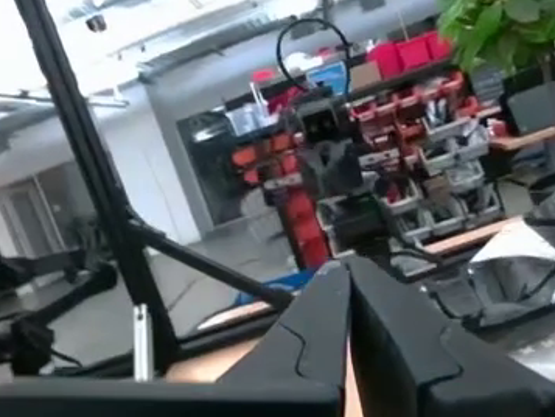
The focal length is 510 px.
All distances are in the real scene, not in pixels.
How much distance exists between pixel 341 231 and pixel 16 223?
14.477 feet

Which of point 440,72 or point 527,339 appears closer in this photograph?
point 527,339

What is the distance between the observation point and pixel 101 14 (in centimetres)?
394.4

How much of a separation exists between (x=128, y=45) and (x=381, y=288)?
4548 mm

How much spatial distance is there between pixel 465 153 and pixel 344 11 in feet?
8.530

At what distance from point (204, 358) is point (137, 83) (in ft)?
13.384

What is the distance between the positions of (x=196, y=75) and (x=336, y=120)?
13.418 ft

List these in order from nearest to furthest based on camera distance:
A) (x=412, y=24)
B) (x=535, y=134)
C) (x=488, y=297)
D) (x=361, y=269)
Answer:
(x=361, y=269) → (x=488, y=297) → (x=535, y=134) → (x=412, y=24)

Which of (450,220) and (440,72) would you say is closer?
(440,72)

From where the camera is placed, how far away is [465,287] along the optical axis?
29.1cm

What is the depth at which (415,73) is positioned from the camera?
7.156 feet

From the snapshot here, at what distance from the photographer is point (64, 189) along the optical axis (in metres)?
4.425

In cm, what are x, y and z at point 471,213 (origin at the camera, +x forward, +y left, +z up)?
(242.3, -95.7, -2.6)

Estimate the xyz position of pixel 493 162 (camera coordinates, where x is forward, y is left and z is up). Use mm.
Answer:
(2379, -1051, 223)

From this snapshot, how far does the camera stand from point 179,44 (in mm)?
4348

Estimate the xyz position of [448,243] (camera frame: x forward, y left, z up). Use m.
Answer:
(0.867, -0.300, -0.061)

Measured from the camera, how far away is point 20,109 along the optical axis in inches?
171.85

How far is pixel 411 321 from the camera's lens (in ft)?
0.241

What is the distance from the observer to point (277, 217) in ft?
9.345

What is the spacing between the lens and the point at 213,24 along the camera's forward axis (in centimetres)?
427.3

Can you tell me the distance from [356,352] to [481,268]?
234 millimetres

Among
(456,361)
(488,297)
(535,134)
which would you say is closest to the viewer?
(456,361)
